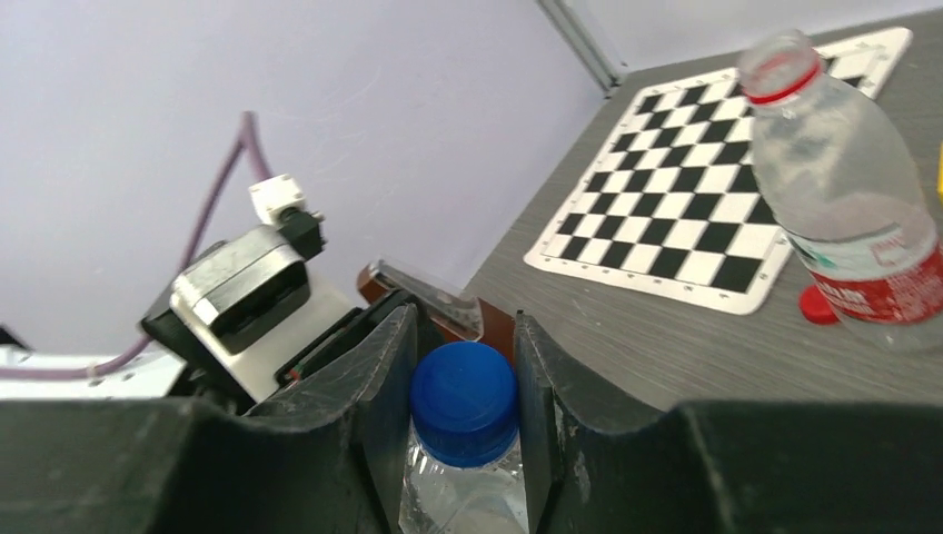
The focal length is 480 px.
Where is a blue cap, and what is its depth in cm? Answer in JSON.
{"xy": [463, 388], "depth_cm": 12.7}
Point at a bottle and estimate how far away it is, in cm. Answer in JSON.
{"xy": [833, 161], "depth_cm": 22.1}
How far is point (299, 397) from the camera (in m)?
0.081
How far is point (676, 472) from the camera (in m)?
0.039
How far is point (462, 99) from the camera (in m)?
0.776
